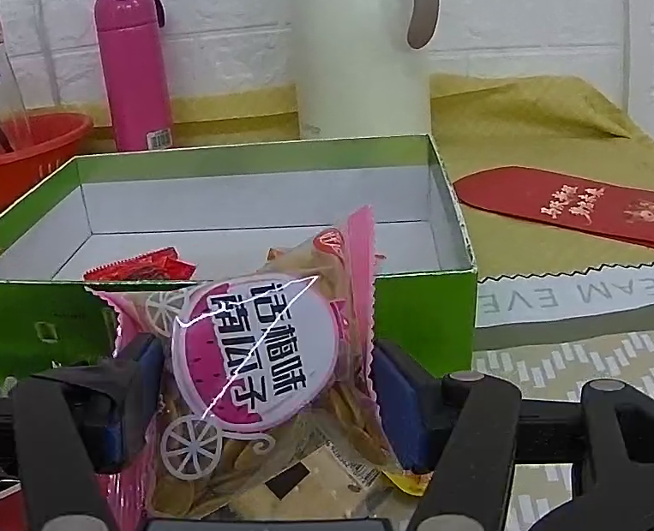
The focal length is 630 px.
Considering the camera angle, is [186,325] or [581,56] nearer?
[186,325]

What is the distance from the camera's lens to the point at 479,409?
88 millimetres

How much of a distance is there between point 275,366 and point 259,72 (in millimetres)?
600

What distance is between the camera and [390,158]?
0.463m

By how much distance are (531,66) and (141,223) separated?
1.513 feet

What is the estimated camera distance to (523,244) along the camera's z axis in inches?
17.40

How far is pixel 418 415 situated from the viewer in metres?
0.099

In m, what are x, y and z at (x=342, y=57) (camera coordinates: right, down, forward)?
(0.016, -0.187, 0.557)

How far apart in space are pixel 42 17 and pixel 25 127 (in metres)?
0.158

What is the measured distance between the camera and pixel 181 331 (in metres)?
0.132

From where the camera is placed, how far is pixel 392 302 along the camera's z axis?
277mm

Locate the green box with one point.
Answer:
(37, 326)

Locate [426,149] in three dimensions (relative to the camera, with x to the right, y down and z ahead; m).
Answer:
(0.073, -0.084, 0.458)

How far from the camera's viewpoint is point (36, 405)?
82 millimetres

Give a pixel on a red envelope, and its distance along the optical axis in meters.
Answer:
(591, 207), 0.479 meters

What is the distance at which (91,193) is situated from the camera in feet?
1.605

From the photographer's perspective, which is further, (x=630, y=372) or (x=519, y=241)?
(x=519, y=241)

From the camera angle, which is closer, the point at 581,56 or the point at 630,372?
the point at 630,372

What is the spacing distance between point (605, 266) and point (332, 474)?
25.4 centimetres
